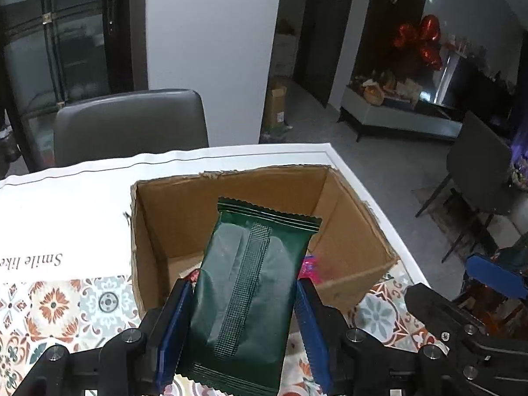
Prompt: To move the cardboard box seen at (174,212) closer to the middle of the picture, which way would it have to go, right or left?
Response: Right.

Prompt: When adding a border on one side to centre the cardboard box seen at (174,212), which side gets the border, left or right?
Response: Left.

